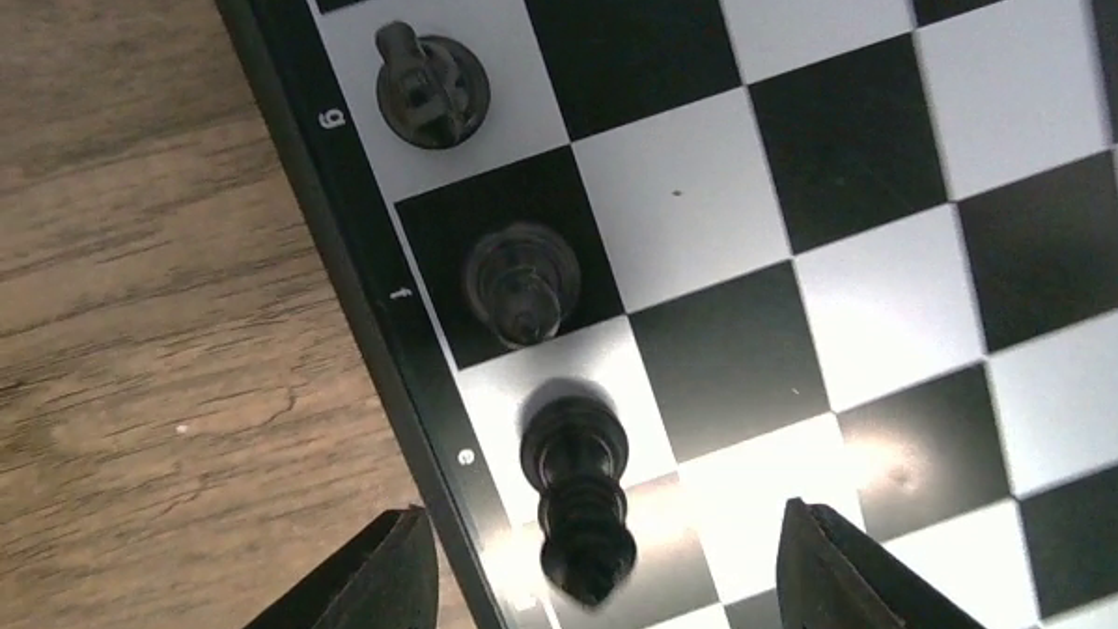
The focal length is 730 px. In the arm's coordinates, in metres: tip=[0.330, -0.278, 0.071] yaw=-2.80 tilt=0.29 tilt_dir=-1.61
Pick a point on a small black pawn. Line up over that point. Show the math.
Small black pawn: at (573, 454)
Going straight down, the gripper lands at: (609, 548)
Error right in the picture ~ -0.002 m
Error up in the picture ~ 0.001 m
Picture right, in the arm's axes = (cos(yaw), sin(yaw)) = (cos(-2.80), sin(-2.80)) = (-0.942, -0.335)
Picture up, in the arm's axes = (-sin(yaw), cos(yaw)) = (0.335, -0.942)
Move = error right * picture right + error up * picture up = -0.002 * (-0.942, -0.335) + 0.001 * (0.335, -0.942) = (0.002, 0.000) m
New position = tip + move = (0.330, -0.278) + (0.002, 0.000) = (0.332, -0.278) m
Distance to move = sqrt(0.002**2 + 0.000**2) = 0.002 m
Already lined up (within 0.02 m)? 0.002 < 0.02, so yes
